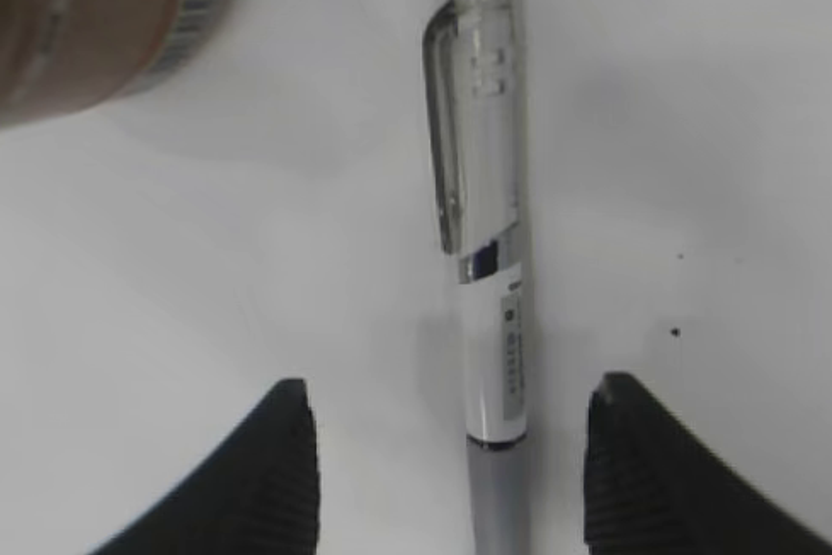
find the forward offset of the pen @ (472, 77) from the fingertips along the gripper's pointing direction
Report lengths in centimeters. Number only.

3.7

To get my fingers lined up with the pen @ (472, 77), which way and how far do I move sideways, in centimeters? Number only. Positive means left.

-0.5

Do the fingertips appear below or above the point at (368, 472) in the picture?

above

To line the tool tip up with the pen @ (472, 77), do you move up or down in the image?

up

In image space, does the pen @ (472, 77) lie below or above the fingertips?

above

